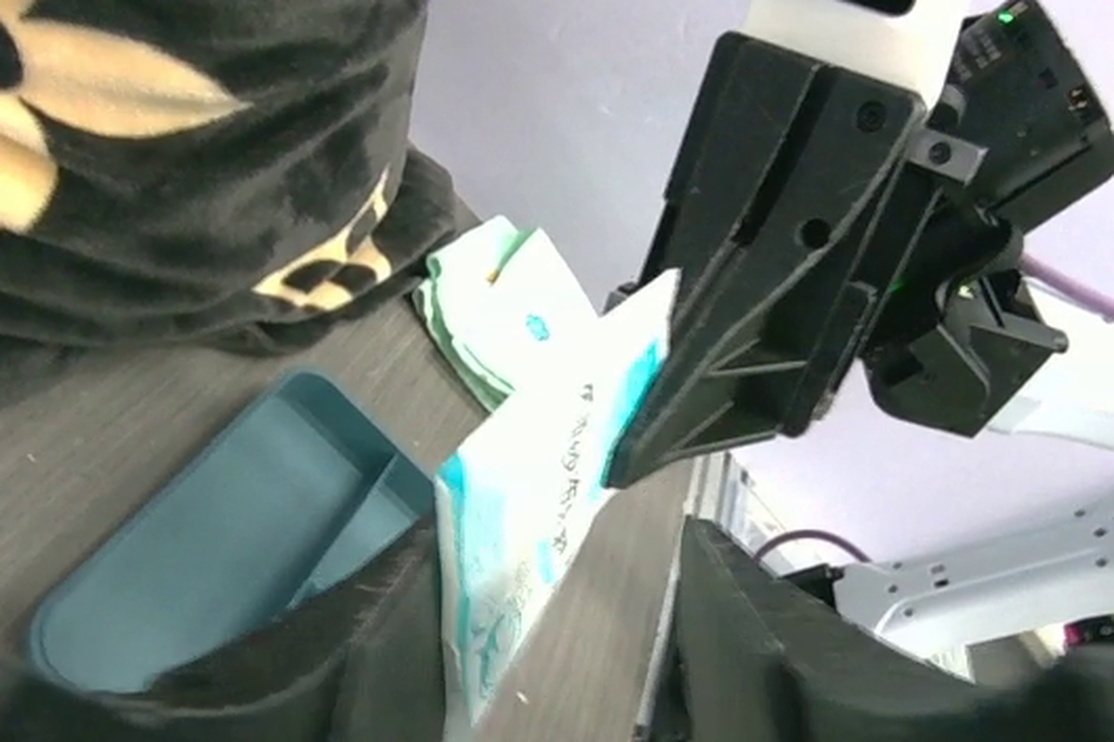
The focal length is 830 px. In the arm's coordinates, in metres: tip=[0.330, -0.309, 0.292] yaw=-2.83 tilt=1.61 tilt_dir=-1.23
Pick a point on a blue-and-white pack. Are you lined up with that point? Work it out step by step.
Blue-and-white pack: at (522, 492)
Going straight down, the gripper lands at: (538, 543)
Offset right in the image ≈ -0.011 m
Offset up in the image ≈ 0.001 m
Image right, in the arm's axes = (cos(yaw), sin(yaw)) = (cos(-2.83), sin(-2.83)) = (-0.952, -0.307)
Image up, in the arm's axes = (-sin(yaw), cos(yaw)) = (0.307, -0.952)
Move = offset right * image right + offset up * image up = -0.011 * (-0.952, -0.307) + 0.001 * (0.307, -0.952) = (0.011, 0.002) m
Goal = tip + move = (0.330, -0.309) + (0.011, 0.002) = (0.341, -0.307) m
Distance to move = sqrt(0.011^2 + 0.002^2) = 0.011 m
Lined up (within 0.02 m)? 0.011 < 0.02, so yes
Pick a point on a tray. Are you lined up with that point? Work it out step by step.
Tray: at (301, 490)
Going straight down, the gripper lands at: (538, 543)
Offset right in the image ≈ 0.052 m (measured in the arm's xy plane; from this camera angle, the point appears left of the landing spot)
Offset up in the image ≈ 0.189 m
Image right, in the arm's axes = (cos(yaw), sin(yaw)) = (cos(-2.83), sin(-2.83)) = (-0.952, -0.307)
Image up, in the arm's axes = (-sin(yaw), cos(yaw)) = (0.307, -0.952)
Move = offset right * image right + offset up * image up = 0.052 * (-0.952, -0.307) + 0.189 * (0.307, -0.952) = (0.009, -0.196) m
Goal = tip + move = (0.330, -0.309) + (0.009, -0.196) = (0.339, -0.505) m
Distance to move = sqrt(0.009^2 + (-0.196)^2) = 0.196 m
Lined up (within 0.02 m)? 0.196 >= 0.02, so no
